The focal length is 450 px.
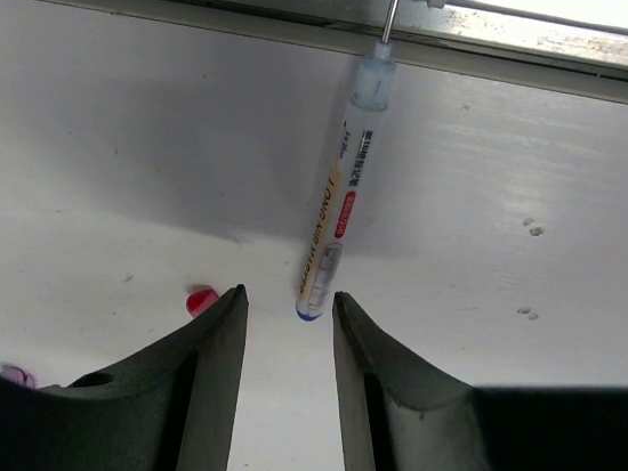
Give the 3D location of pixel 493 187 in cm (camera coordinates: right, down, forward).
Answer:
(5.6, -1.5, 14.0)

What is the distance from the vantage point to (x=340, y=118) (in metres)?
0.133

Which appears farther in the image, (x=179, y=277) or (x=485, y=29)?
(x=179, y=277)

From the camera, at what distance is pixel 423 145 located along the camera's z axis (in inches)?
5.29

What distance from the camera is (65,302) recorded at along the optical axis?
211 millimetres

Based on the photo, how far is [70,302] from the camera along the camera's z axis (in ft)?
0.691

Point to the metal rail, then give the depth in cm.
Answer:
(515, 22), 11.0 cm

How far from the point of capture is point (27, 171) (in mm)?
163

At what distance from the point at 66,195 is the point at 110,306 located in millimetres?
63

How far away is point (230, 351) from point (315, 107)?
0.074 m

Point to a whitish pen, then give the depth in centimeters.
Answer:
(332, 200), 14.1 centimeters

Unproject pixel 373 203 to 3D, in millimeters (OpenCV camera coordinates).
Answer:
(20, -11, 150)

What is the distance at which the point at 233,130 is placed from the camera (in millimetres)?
141

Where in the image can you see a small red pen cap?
(201, 301)

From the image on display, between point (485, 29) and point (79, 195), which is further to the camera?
point (79, 195)

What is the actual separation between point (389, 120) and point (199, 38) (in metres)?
0.058

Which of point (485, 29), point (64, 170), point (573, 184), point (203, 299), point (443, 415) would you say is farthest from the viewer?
point (203, 299)

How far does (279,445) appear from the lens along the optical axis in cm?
27.3

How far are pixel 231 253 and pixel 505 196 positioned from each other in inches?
3.94

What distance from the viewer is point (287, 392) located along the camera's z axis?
0.764 ft
